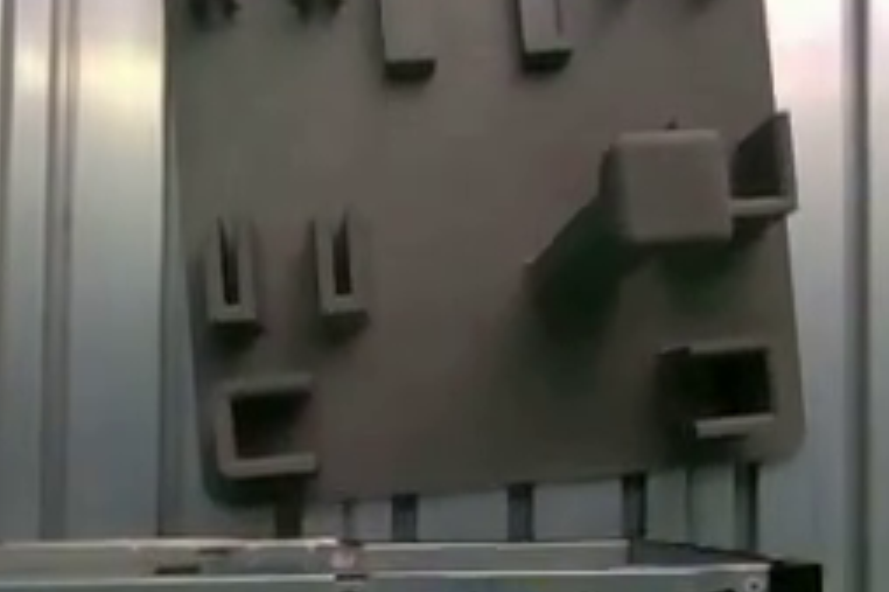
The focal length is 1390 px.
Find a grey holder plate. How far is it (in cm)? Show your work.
Pixel: (484, 141)
Edge pixels: (178, 194), (789, 147)
Apparent span = √((789 - 178)² + (194 - 147)²) = 613 px
Real span ≈ 20.2 cm
Depth = focal length · real span / apparent span = 1390 · 20.2 / 613 = 45.8 cm
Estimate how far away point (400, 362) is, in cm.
46.8
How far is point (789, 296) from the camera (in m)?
0.48
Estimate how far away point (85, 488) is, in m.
0.47
